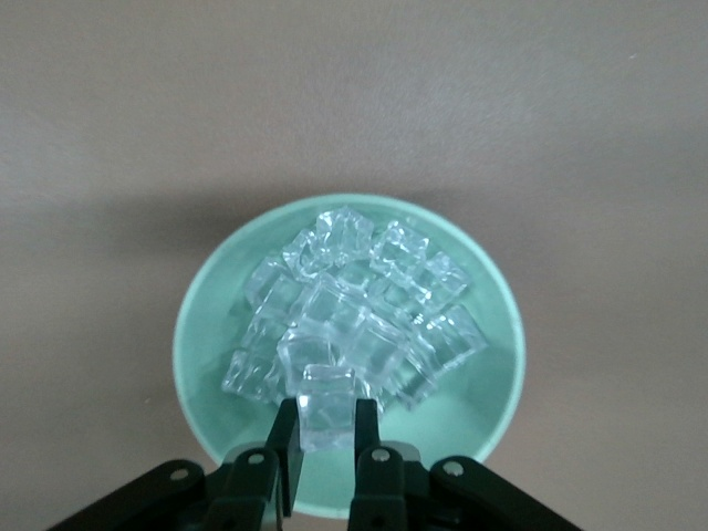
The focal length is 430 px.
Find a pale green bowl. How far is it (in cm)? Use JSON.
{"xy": [462, 419], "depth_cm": 18.3}
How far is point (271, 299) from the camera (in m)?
0.183
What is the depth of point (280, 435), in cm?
13.2
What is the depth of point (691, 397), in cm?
22.7
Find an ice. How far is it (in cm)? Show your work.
Pixel: (325, 395)
Edges: (326, 365), (326, 448)
Span in pixels = 448 - 365 = 83 px
Real span ≈ 3.1 cm
Distance = focal length · real span / span in pixels = 430 · 3.1 / 83 = 16.1 cm
